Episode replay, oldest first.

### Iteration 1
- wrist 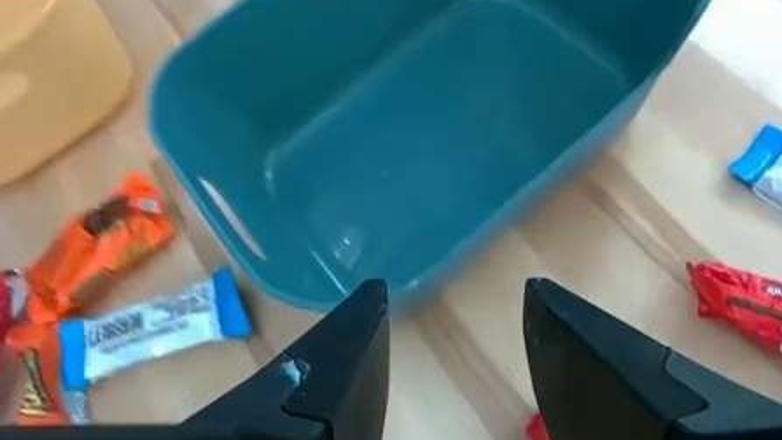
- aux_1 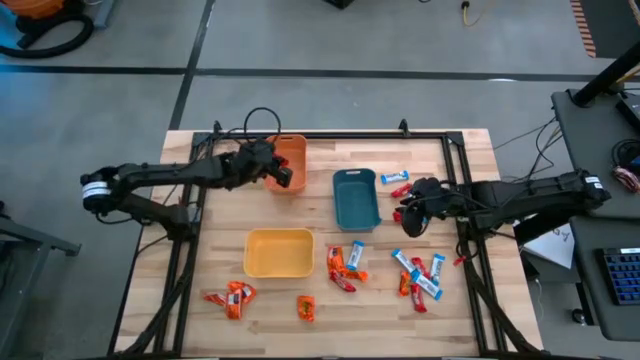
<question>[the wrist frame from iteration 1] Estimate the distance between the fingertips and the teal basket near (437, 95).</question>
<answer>about 193 mm</answer>

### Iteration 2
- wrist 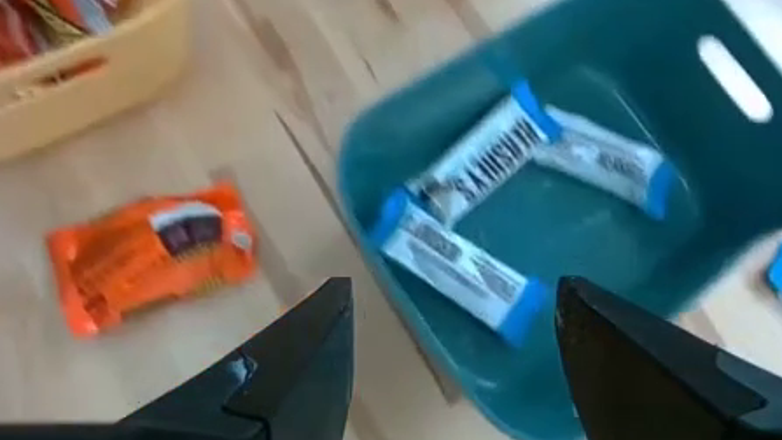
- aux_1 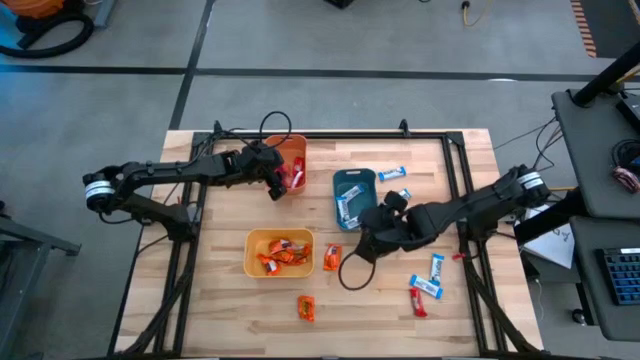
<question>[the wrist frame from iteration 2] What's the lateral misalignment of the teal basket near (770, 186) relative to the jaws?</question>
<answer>right: 158 mm</answer>
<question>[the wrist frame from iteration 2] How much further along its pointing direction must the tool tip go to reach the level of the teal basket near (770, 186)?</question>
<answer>about 162 mm</answer>
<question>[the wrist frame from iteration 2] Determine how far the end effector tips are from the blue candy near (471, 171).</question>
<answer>about 177 mm</answer>
